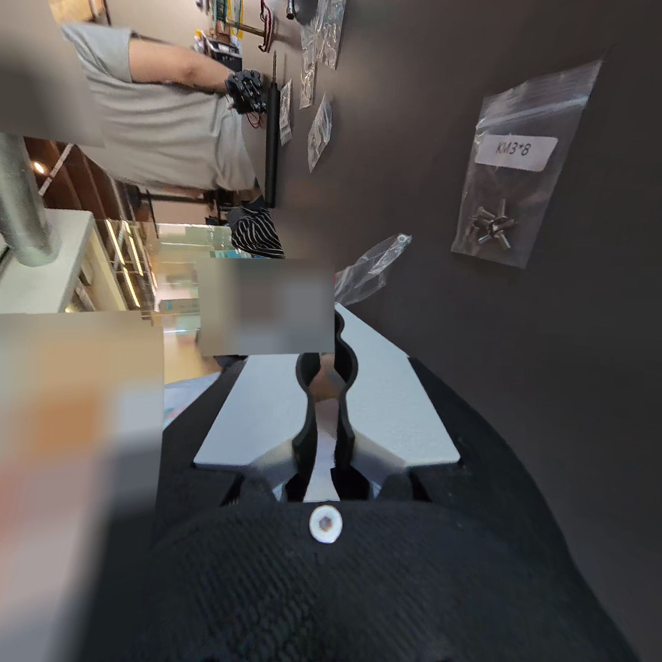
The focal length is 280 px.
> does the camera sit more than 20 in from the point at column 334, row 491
No.
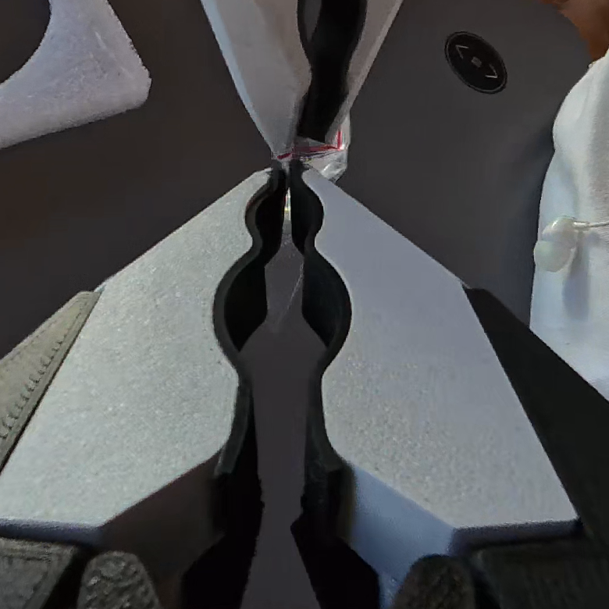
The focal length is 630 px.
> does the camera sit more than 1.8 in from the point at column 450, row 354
Yes.
